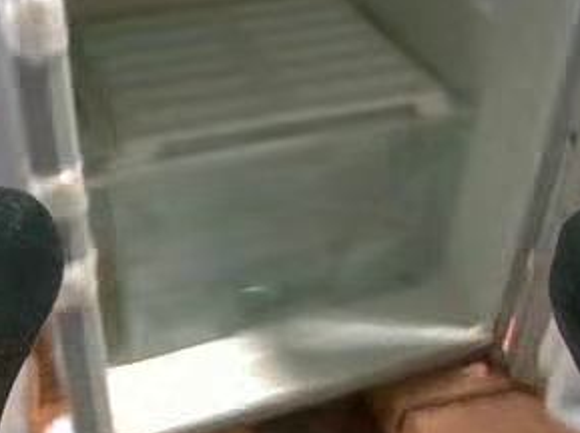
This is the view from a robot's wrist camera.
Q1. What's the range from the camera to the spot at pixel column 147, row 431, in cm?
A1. Somewhere near 75 cm.

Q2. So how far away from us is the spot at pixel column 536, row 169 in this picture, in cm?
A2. Depth: 70 cm.

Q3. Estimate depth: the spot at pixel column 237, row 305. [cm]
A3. 83 cm.

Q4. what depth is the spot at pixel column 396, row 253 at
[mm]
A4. Around 897 mm.

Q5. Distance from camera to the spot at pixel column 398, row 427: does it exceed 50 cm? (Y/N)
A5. Y

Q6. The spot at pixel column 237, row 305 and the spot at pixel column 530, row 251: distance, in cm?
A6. About 29 cm, straight-line.

